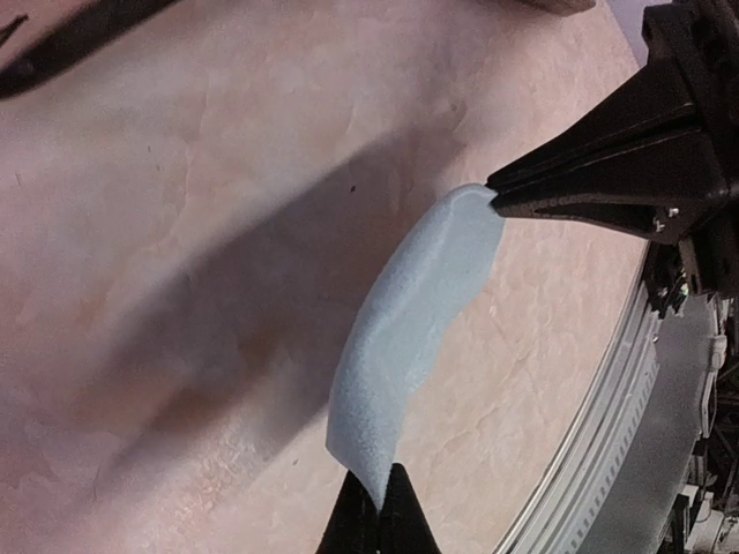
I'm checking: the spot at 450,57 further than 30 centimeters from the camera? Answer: No.
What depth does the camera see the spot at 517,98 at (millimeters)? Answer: Roughly 221 millimeters.
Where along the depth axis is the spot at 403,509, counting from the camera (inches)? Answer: Roughly 2.8 inches.
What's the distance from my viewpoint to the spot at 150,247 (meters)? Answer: Roughly 0.116 meters.
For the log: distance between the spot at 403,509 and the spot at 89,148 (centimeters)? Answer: Roughly 13.2 centimeters.
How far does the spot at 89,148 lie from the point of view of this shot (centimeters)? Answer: Roughly 10.3 centimeters.
